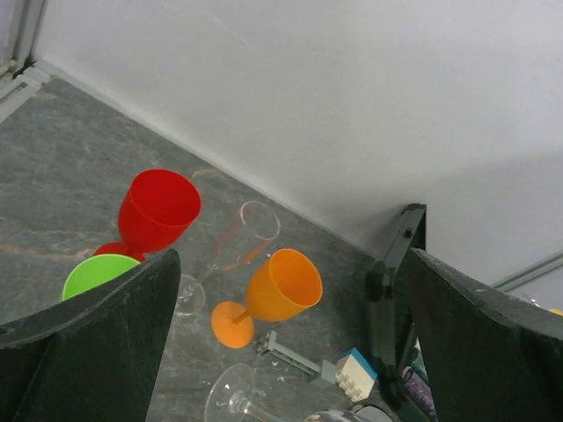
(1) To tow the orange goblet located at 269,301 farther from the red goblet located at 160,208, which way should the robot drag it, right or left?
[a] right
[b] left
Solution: a
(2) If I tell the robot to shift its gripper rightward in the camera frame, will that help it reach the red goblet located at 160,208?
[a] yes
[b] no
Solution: b
